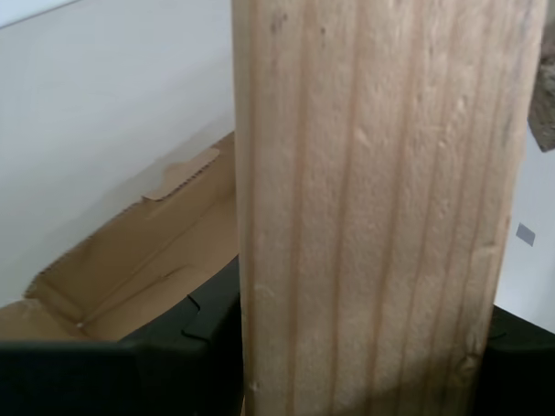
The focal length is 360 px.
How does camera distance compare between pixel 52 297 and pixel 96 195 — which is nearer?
pixel 52 297

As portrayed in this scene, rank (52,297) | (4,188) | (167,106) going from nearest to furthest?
(52,297)
(4,188)
(167,106)

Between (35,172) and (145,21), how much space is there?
9.70 inches

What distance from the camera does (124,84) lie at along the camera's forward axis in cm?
41.2

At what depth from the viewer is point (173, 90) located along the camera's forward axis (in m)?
0.426

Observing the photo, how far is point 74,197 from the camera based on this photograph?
342 millimetres

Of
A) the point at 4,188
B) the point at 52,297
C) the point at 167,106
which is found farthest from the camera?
the point at 167,106

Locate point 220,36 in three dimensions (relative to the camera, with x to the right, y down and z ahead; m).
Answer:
(-0.077, -0.234, 0.485)

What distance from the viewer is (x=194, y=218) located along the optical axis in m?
0.353

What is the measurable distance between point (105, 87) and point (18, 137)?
0.104 m

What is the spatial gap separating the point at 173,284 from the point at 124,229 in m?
0.094

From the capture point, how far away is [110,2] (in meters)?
0.459

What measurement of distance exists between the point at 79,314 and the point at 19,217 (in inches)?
4.31

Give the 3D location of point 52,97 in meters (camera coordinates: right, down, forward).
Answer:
(-0.239, -0.118, 0.381)

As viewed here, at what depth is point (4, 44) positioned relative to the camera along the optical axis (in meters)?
0.393

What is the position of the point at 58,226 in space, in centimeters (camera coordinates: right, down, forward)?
(-19.8, 1.7, 32.6)

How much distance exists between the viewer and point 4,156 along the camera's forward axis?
0.340 m

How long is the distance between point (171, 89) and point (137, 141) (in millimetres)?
84

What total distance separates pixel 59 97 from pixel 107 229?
237 millimetres

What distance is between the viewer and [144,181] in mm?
367

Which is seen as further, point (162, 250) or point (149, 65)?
point (149, 65)

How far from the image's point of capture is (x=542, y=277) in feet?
1.436

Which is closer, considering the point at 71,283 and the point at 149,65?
the point at 71,283
